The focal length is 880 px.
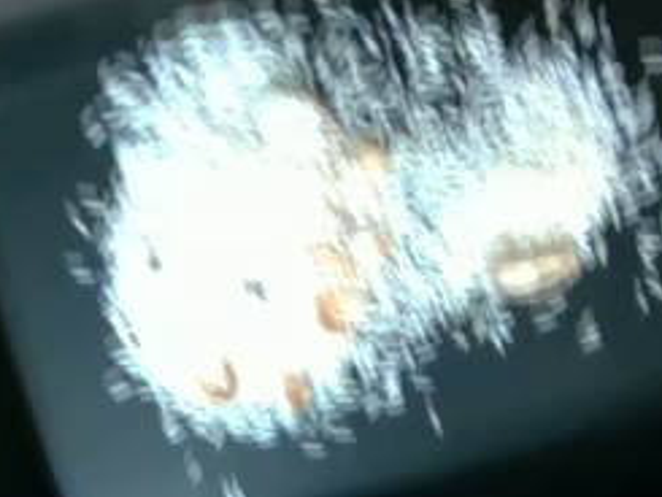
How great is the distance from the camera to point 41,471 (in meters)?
0.271

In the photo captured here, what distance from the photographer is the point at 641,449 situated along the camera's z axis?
0.284 metres

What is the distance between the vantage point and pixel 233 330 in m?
0.272

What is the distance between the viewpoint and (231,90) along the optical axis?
0.268 metres

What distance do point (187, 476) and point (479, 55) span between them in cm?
16.0

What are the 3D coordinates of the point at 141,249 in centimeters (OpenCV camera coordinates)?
(-5.9, 0.1, 27.0)

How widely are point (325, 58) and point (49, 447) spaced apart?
150 millimetres

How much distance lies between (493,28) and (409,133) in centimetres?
4.0

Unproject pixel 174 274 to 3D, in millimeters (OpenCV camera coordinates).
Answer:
(-49, 8, 270)

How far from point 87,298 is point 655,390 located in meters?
0.182

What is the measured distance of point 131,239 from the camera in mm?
270

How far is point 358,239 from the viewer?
27.2 cm

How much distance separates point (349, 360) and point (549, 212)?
0.076 metres

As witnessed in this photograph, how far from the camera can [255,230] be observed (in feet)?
0.885

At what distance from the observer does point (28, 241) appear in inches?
10.59

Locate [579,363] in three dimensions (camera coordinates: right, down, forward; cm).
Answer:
(7.8, 3.7, 28.1)

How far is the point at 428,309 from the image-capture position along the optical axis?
27.6 cm

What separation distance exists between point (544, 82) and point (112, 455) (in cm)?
17.8
